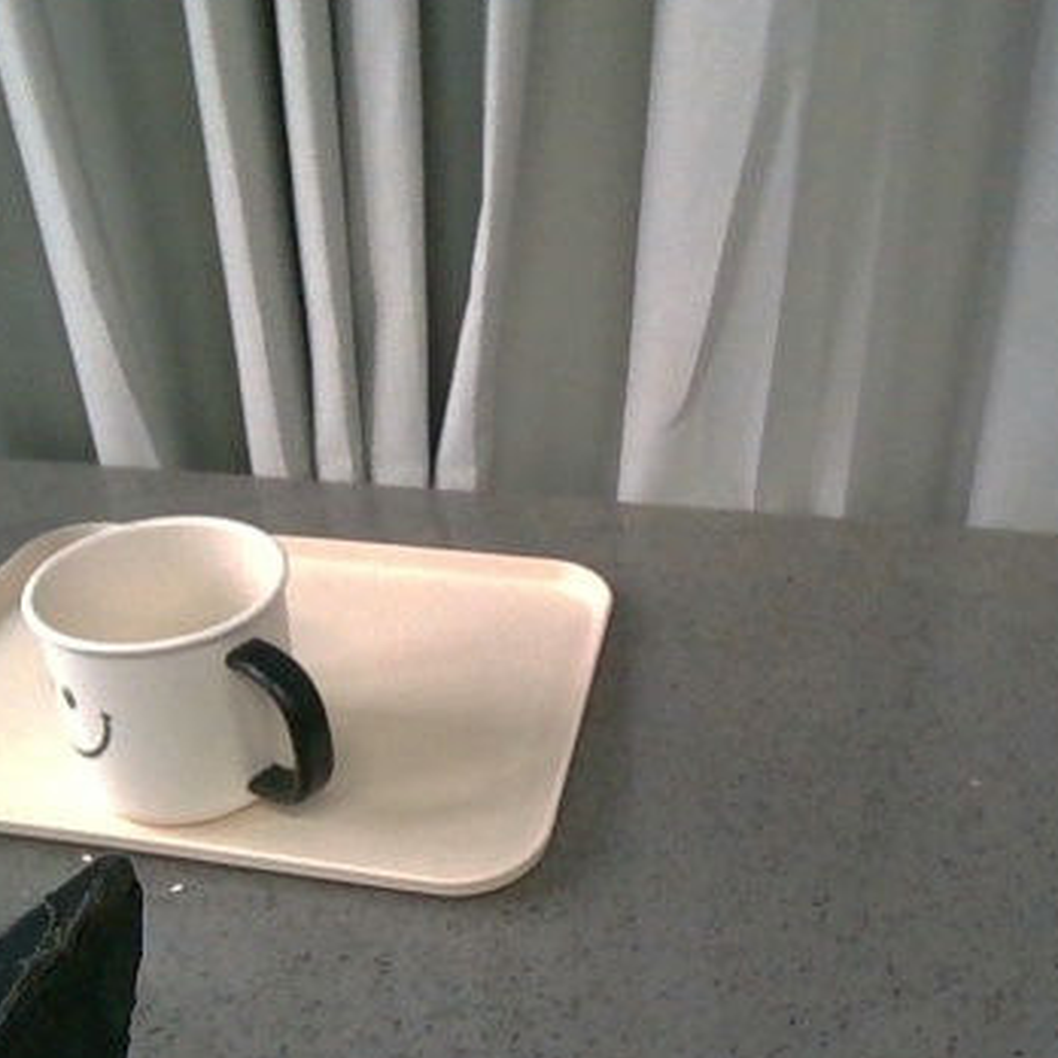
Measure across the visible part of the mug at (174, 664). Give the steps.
Actual size ≈ 12.1 cm
Opposite edges: (138, 525), (215, 816)
Apparent size = √((215 - 138)² + (816 - 525)²) = 301 px
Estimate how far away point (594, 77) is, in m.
0.583
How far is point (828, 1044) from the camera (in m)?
0.378
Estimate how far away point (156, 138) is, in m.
0.650
